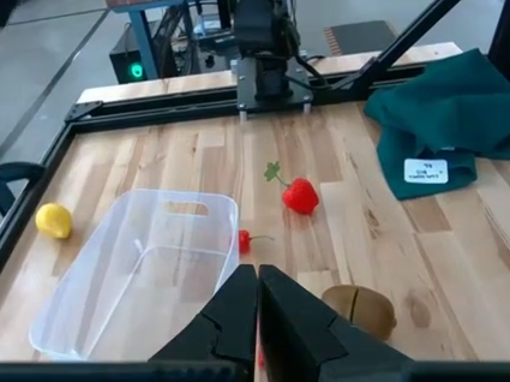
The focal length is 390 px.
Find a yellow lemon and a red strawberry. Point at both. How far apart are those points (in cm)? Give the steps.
Yellow lemon: pixel (52, 218), depth ≈ 50.0 cm
Red strawberry: pixel (300, 196), depth ≈ 47.3 cm
Offset in the image plane ≈ 31.6 cm
Depth offset = 50.0 - 47.3 = 2.7 cm
Distance = √(offset in the image plane² + depth offset²) = √(31.6² + 2.7²) = 31.7 cm
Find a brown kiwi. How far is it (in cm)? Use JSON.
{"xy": [359, 303], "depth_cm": 33.8}
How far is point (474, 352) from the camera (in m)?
0.336
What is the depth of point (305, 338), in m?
0.066
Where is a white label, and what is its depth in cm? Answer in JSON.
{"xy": [423, 171], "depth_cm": 50.3}
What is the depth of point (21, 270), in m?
0.488
